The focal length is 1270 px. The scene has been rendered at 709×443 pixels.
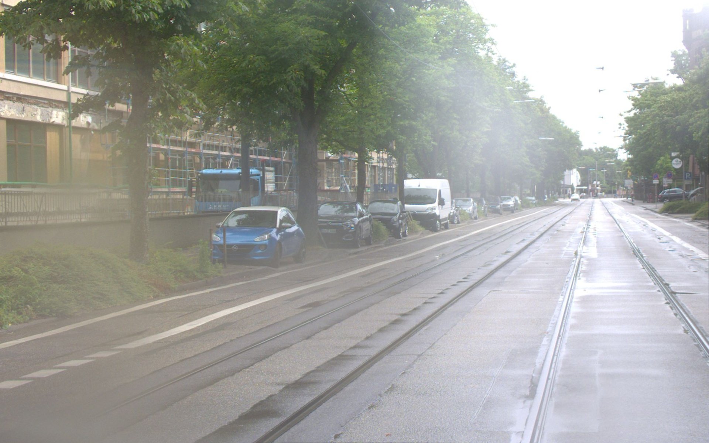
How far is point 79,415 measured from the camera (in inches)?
356

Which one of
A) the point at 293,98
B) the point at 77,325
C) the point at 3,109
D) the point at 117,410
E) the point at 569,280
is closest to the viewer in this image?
the point at 117,410

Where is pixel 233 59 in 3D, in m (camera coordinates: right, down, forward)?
(-3.06, -4.04, 32.61)

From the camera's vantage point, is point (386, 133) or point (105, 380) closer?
point (105, 380)

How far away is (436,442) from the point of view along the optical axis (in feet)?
25.7

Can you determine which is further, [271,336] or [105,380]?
[271,336]

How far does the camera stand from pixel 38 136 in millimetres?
52939

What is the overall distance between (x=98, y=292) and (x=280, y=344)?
687 centimetres

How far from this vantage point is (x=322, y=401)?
945cm

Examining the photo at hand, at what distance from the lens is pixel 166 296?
21.6 metres

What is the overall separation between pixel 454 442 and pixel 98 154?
48.6 meters

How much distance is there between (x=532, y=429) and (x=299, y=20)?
1009 inches

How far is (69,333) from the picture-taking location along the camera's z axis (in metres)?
16.1

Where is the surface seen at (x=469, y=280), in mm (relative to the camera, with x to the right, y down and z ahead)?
(2146, 1143, 23052)

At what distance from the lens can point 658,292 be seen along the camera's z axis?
19389mm

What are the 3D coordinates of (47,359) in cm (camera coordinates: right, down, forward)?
(-312, 145, 1296)

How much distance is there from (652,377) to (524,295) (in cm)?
876

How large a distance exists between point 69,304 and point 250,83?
14993mm

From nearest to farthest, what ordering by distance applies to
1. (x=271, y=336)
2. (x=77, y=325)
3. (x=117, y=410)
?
(x=117, y=410)
(x=271, y=336)
(x=77, y=325)

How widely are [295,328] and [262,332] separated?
485mm

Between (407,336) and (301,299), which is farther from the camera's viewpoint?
(301,299)

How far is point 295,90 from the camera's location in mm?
32185

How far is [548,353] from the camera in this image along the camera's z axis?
39.8 ft
